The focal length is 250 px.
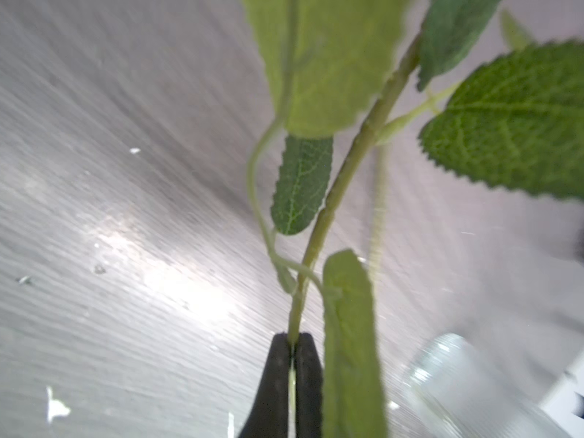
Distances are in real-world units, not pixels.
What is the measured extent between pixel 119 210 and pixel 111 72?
5.0cm

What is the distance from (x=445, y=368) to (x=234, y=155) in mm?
271

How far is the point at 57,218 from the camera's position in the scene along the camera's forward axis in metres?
0.10

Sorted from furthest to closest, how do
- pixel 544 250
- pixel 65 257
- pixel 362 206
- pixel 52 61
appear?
pixel 544 250 → pixel 362 206 → pixel 65 257 → pixel 52 61

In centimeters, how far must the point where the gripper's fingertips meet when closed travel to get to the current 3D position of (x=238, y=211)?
6.4

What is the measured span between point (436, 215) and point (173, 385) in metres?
0.21

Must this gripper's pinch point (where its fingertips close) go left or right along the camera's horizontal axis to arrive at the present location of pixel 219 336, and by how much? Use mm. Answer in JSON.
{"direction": "left", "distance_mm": 41}

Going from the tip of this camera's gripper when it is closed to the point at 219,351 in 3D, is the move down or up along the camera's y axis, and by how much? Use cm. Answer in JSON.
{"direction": "down", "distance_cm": 2.8}

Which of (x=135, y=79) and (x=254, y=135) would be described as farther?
(x=254, y=135)

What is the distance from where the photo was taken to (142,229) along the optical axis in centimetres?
11.0

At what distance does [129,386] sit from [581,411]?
2.897 feet

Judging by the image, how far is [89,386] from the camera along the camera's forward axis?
126 mm

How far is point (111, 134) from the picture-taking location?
0.09m

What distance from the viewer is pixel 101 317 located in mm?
116

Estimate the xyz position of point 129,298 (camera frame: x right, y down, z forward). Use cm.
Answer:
(-7.8, 3.5, 11.8)

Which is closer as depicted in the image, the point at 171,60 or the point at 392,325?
the point at 171,60

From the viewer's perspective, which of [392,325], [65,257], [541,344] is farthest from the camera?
[541,344]

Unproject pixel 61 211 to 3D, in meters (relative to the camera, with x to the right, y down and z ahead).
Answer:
(-0.091, -0.003, 0.096)

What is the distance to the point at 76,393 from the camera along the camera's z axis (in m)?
0.12

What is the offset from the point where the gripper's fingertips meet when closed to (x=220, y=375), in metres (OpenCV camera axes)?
(-0.044, 0.045, 0.062)

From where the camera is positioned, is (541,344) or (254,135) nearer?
(254,135)

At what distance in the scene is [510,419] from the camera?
210 millimetres

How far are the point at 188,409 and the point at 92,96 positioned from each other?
0.555 feet

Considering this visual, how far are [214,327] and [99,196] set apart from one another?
8.8 centimetres

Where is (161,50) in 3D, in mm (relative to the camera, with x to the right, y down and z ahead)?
(-49, -60, 90)

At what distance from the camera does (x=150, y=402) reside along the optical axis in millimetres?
144

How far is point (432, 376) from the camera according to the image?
244 mm
